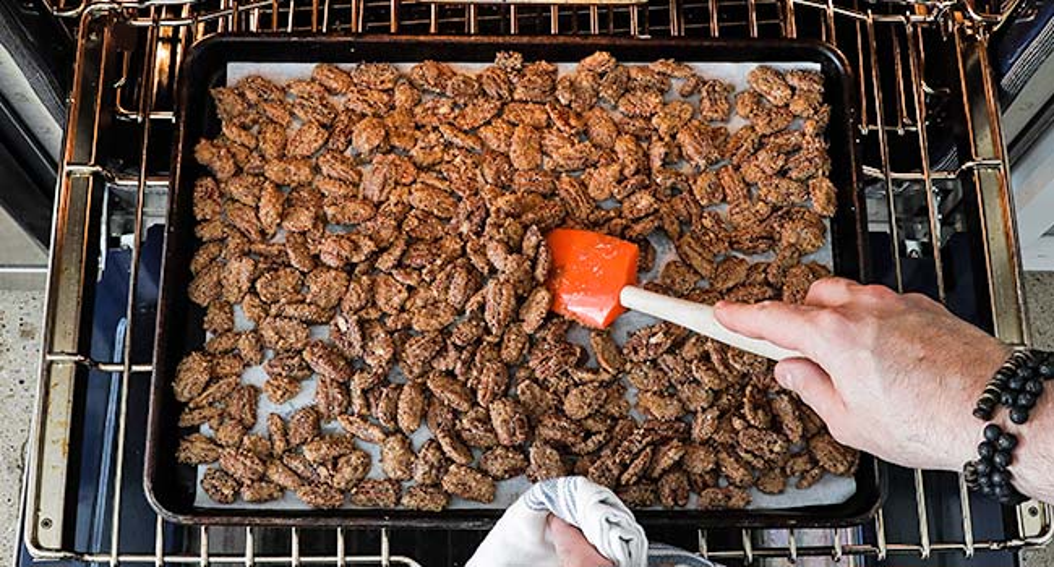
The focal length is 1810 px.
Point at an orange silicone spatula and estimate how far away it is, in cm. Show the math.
Pixel: (613, 290)
Opposite edges: (545, 238), (798, 355)
Size in pixels = √((798 − 545)² + (355 − 238)²) = 279 px
Actual size ≈ 18.2 cm
Distance from the camera = focal length × actual size ÷ size in pixels = 1810 × 18.2 ÷ 279 = 118.1 cm
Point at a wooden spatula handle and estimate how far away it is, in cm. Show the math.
Pixel: (698, 321)
Opposite edges: (621, 292), (800, 357)
Size in pixels = √((800 − 621)² + (357 − 292)²) = 190 px
Actual size ≈ 11.7 cm
Distance from the camera = focal length × actual size ÷ size in pixels = 1810 × 11.7 ÷ 190 = 111.5 cm
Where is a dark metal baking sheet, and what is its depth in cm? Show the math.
Pixel: (456, 49)
Opposite edges: (164, 282), (858, 198)
Size in pixels = √((858 − 164)² + (282 − 198)²) = 699 px
Actual size ≈ 47.2 cm
Distance from the camera = focal length × actual size ÷ size in pixels = 1810 × 47.2 ÷ 699 = 122.2 cm
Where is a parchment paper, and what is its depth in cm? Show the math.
Pixel: (579, 334)
Opposite edges: (239, 329), (827, 266)
Size in pixels = √((827 − 239)² + (329 − 266)²) = 591 px
Actual size ≈ 38.7 cm
Distance from the camera = focal length × actual size ÷ size in pixels = 1810 × 38.7 ÷ 591 = 118.5 cm
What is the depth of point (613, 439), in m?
1.178
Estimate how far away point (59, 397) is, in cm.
119.7
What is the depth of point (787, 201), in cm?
122.4
